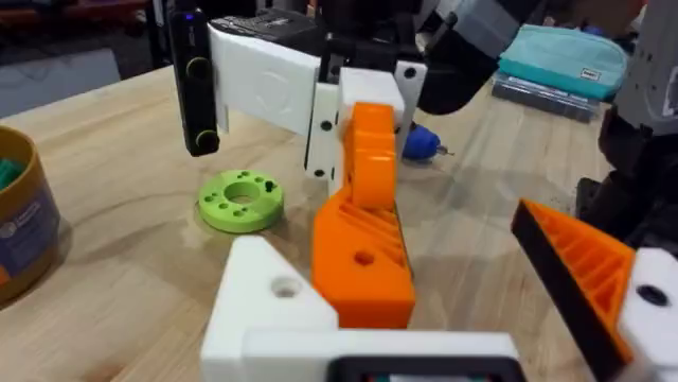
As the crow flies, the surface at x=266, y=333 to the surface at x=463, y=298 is 27.8 centimetres.
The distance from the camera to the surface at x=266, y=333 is 12.5 centimetres.
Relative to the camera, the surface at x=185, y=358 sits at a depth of 28.4 centimetres.
